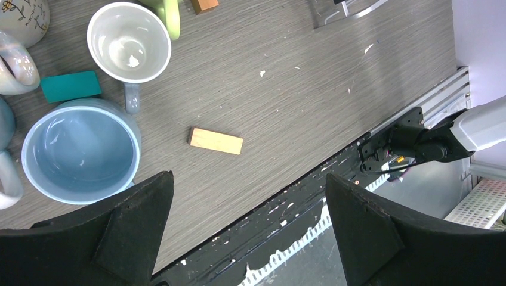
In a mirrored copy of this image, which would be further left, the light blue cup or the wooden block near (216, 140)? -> the wooden block
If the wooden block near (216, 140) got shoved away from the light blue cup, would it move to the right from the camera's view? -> yes
